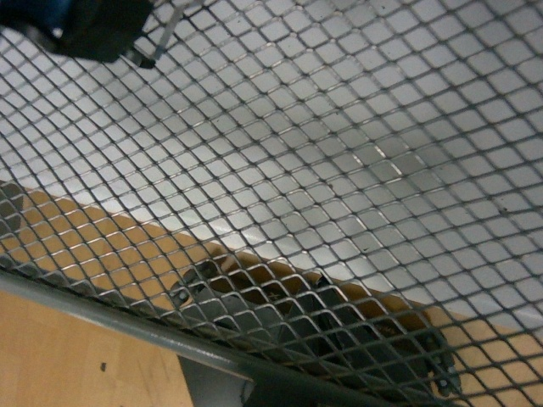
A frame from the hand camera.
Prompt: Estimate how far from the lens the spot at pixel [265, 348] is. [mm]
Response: approximately 70 millimetres

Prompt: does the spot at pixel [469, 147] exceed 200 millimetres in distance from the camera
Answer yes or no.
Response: no

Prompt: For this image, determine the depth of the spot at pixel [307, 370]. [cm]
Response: approximately 6.4 centimetres

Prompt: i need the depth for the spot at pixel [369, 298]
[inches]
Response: approximately 2.9 inches

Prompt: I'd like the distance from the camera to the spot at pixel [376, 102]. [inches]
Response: approximately 5.0 inches

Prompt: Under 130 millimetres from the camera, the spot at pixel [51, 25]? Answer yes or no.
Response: yes

